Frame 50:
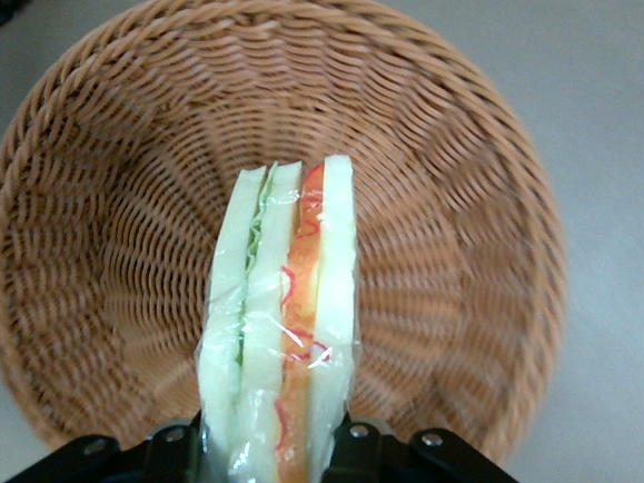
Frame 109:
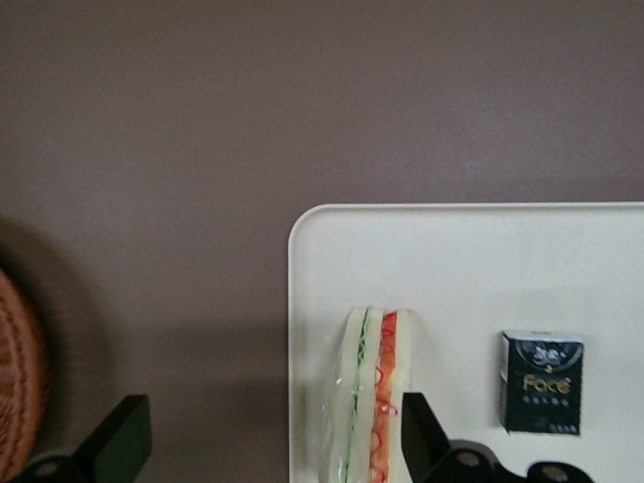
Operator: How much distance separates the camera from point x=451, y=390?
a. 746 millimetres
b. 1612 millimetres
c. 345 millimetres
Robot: c
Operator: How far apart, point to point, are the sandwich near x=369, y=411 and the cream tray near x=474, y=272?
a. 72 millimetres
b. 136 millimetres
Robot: b
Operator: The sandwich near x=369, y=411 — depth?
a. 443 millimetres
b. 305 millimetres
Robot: b
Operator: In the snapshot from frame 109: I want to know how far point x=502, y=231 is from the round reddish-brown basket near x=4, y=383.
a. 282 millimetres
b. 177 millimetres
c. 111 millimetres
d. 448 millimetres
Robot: d
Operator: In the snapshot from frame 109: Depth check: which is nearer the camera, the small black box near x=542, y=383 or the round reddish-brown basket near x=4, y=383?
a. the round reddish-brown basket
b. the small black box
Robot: b
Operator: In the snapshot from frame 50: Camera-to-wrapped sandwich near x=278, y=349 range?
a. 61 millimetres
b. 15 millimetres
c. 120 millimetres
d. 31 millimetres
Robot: c
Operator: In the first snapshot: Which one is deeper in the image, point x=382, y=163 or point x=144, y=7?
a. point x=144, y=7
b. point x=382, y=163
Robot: b
